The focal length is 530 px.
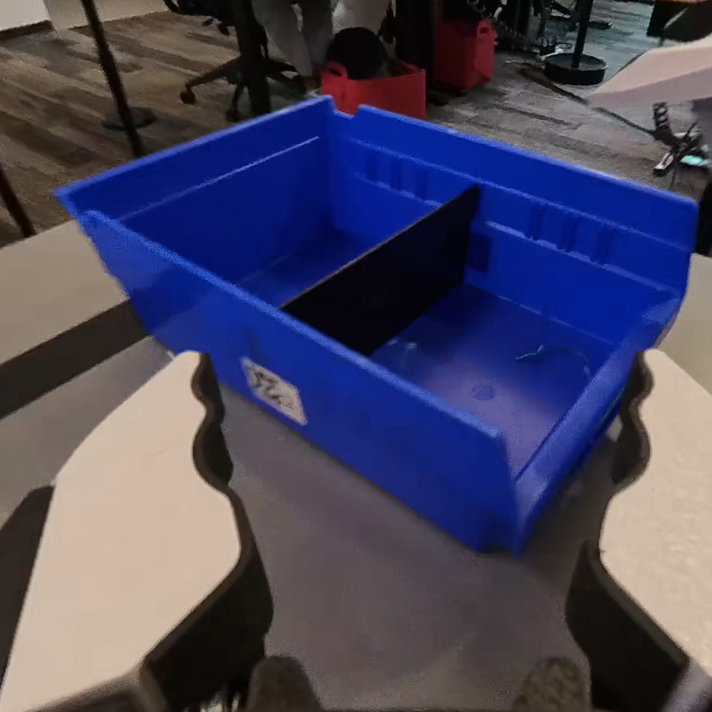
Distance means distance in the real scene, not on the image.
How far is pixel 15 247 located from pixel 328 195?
0.257 metres

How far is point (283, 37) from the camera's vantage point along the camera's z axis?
2634mm

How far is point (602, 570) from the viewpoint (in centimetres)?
6.4

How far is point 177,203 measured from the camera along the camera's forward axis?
1.186 ft

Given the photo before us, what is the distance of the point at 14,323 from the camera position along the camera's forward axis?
0.402 meters

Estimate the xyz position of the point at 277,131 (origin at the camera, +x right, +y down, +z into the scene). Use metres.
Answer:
(-0.049, -0.158, 0.398)

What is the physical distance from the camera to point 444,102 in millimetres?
2953

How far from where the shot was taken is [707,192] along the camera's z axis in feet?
4.526

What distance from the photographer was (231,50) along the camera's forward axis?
3.853 metres

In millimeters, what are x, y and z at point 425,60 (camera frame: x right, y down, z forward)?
(427, -1629, 3021)

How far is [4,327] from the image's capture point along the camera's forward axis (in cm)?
39.9

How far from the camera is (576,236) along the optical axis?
0.328 meters

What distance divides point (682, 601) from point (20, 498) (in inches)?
12.30

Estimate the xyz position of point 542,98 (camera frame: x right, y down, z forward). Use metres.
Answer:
(1.097, -1.447, 2.982)
